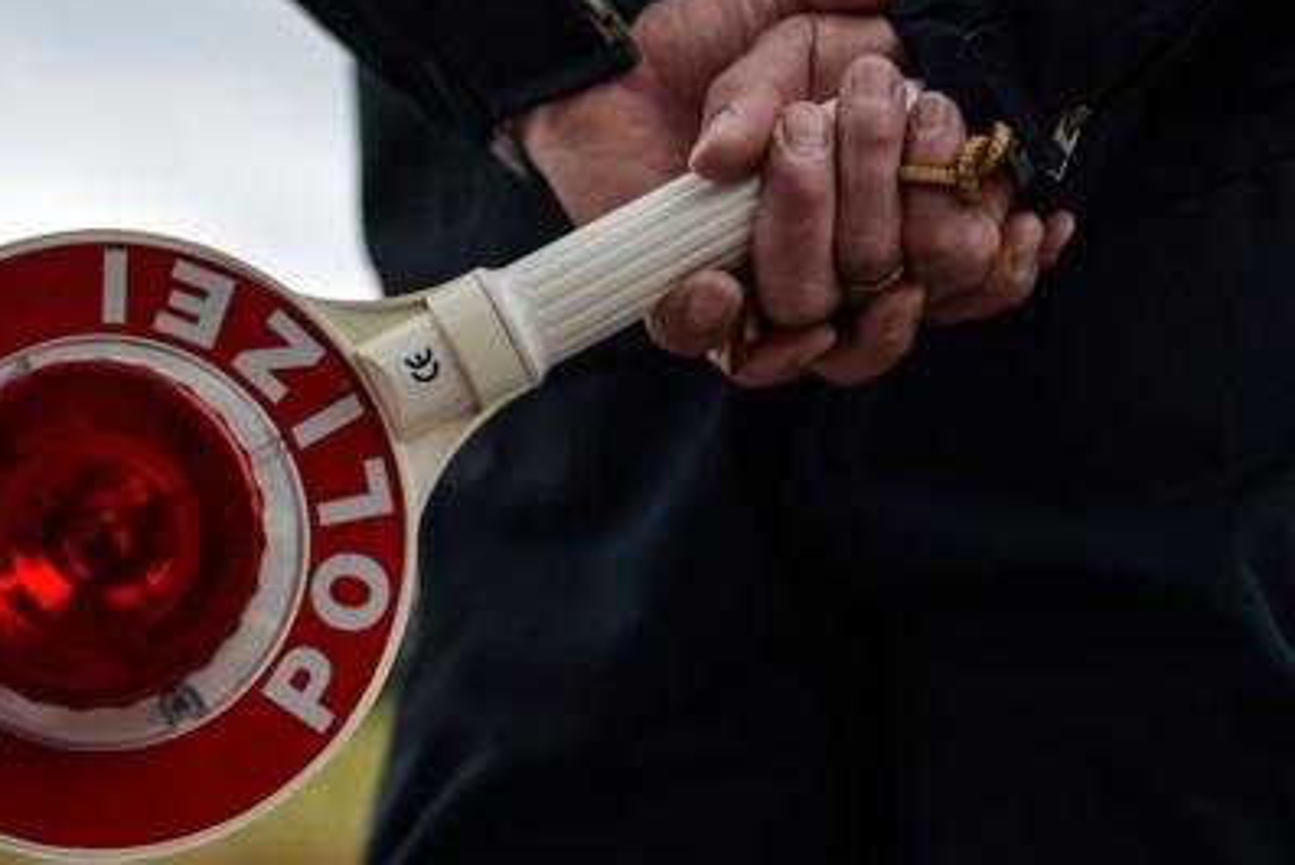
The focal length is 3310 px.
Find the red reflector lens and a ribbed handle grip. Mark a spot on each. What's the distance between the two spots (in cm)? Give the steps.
Red reflector lens: at (89, 533), depth ≈ 77.4 cm
Ribbed handle grip: at (624, 266), depth ≈ 85.0 cm
Gap across the image ≈ 14.4 cm
Depth gap = 85.0 - 77.4 = 7.6 cm
Distance = sqrt(gap across the image^2 + depth gap^2) = sqrt(14.4^2 + 7.6^2) = 16.3 cm
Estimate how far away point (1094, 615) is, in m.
0.99
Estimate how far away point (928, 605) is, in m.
1.02
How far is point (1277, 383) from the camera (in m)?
0.97
